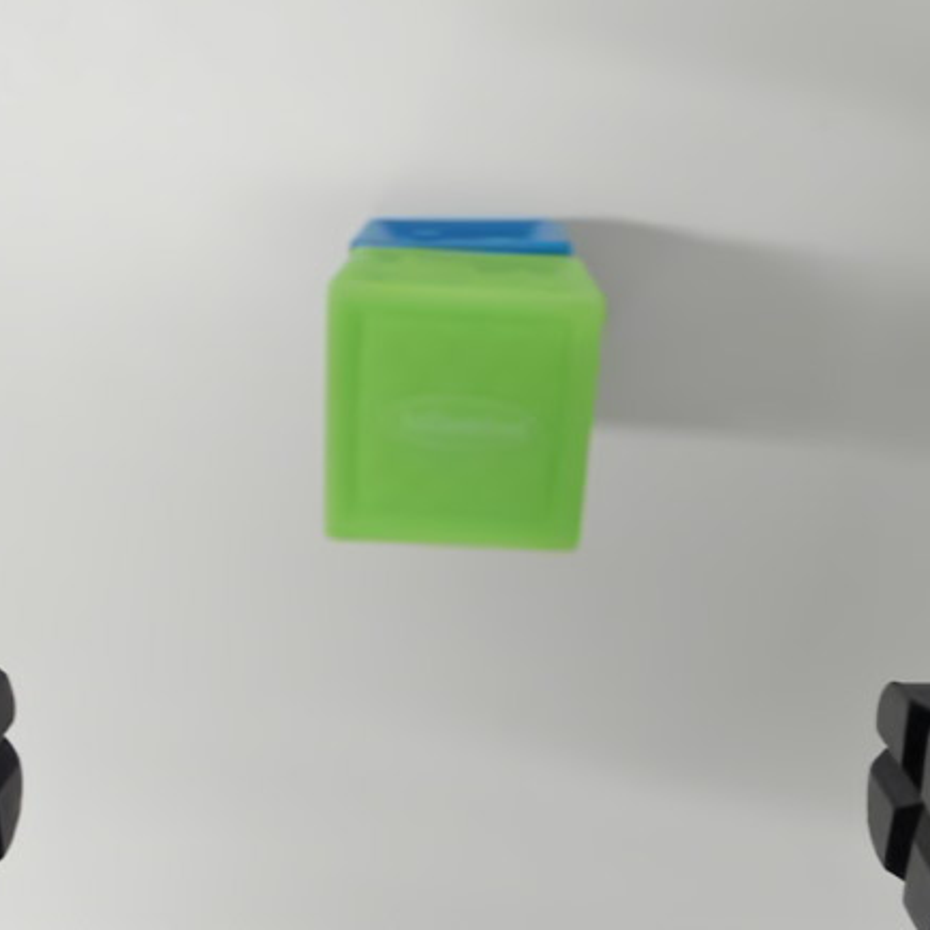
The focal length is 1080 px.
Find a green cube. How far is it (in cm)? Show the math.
Position in the image: (462, 321)
Endpoints: (330, 381), (595, 386)
Size in the image = √((595 − 330)² + (386 − 381)²) = 265 px
Real size ≈ 5.3 cm
Distance from the camera = focal length × real size / size in the image = 1080 × 5.3 / 265 = 21.6 cm
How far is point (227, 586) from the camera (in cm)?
34.5
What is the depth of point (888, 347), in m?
0.320
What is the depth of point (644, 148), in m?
0.305
